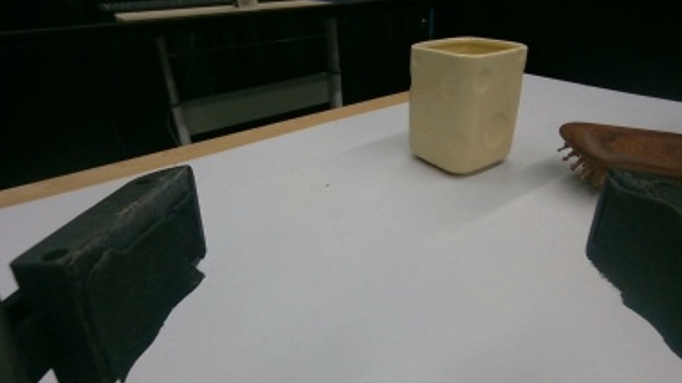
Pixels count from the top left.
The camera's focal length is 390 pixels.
Moving from the cup to the wooden hairbrush, does the horizontal pixel coordinate increase? Yes
If you spun the picture half a turn, which of the wooden hairbrush or the cup would sit lower in the frame? The cup
If the camera image were flipped horizontally, on which side of the cup would the wooden hairbrush appear, right or left? Left
